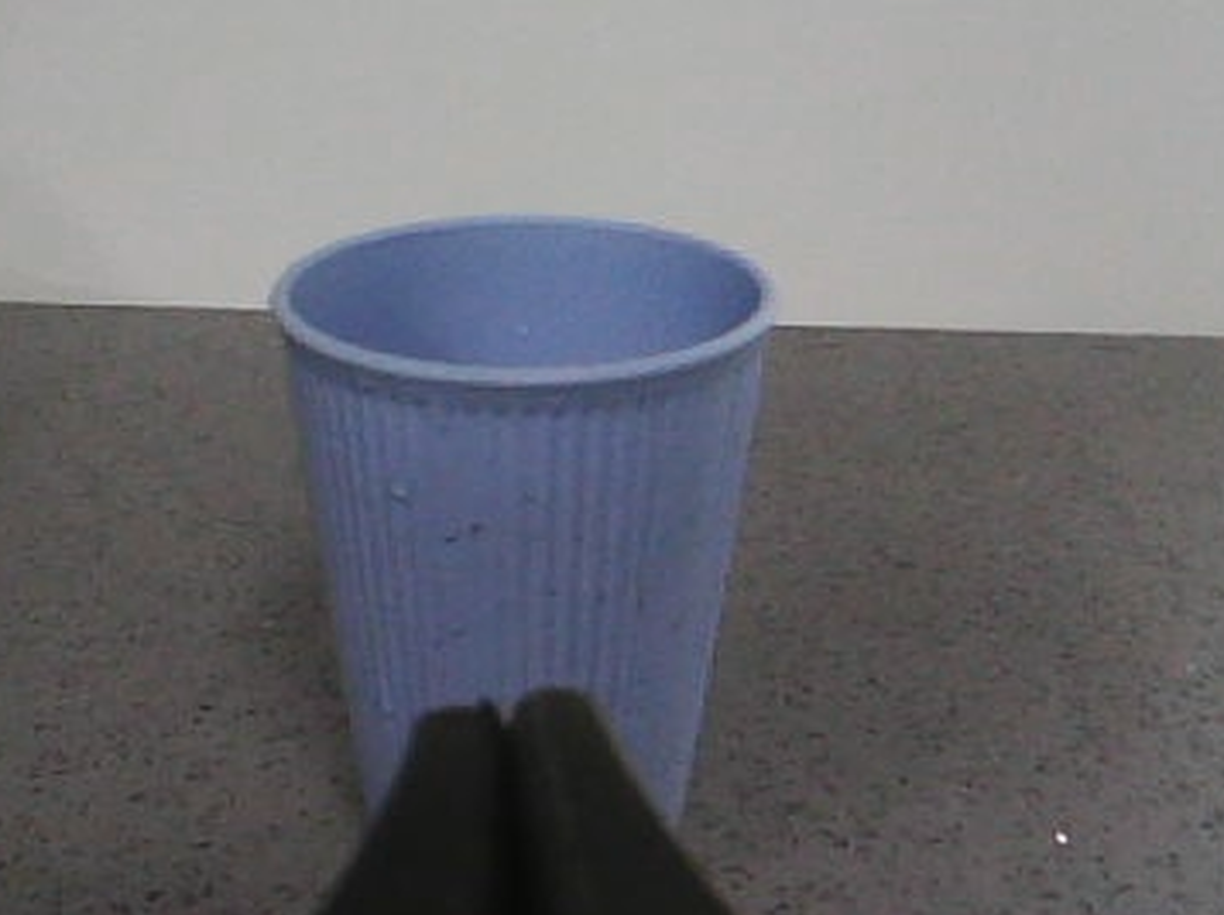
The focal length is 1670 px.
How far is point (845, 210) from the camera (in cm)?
54.6
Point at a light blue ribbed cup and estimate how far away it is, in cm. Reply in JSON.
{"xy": [526, 388], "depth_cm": 23.0}
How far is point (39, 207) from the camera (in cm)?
57.8
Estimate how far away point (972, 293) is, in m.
0.551
